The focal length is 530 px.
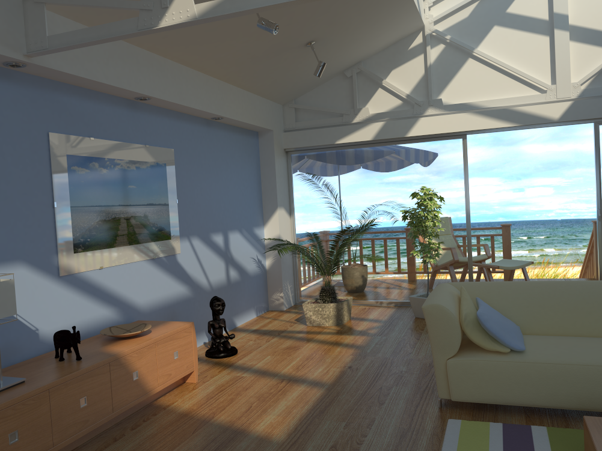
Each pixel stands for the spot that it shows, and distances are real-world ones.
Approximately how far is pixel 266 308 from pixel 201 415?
3.18 meters

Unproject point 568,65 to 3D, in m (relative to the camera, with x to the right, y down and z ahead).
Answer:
(2.80, -1.68, 5.61)

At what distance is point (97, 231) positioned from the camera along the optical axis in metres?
3.81

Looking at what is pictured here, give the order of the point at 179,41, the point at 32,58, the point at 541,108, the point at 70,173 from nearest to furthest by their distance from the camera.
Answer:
1. the point at 32,58
2. the point at 70,173
3. the point at 179,41
4. the point at 541,108

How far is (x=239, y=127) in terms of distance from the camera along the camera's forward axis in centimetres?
602

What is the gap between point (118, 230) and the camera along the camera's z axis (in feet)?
13.2

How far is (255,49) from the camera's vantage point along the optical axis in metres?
4.90

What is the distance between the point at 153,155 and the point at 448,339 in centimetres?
279

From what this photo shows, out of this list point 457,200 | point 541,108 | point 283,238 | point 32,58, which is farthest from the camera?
point 283,238

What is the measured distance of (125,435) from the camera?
10.2 feet

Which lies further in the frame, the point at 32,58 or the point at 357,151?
the point at 357,151

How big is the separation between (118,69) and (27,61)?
2.64 ft

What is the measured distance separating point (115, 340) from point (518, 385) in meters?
2.51

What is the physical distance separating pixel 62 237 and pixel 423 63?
4.46 m

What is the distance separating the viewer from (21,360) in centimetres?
318

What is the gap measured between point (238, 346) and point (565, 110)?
4.14 m

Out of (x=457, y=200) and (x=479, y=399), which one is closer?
(x=479, y=399)

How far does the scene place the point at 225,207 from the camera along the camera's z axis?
565 centimetres

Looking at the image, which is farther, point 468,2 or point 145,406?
point 468,2

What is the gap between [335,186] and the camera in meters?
6.64

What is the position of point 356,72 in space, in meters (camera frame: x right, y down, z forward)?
(0.66, -1.83, 6.40)

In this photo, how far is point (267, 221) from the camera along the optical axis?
6530 millimetres

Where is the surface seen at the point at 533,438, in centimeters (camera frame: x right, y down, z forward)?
(120, 110, 276)
